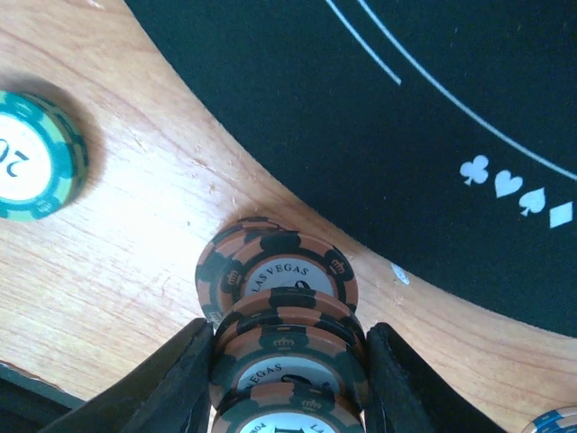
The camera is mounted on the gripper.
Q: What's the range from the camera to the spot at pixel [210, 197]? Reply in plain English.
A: 11.8 cm from the camera.
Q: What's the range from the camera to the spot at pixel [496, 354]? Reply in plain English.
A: 13.3 cm from the camera.
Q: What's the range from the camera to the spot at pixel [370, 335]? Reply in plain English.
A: 8.8 cm from the camera.
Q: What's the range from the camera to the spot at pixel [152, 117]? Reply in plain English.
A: 11.1 cm from the camera.
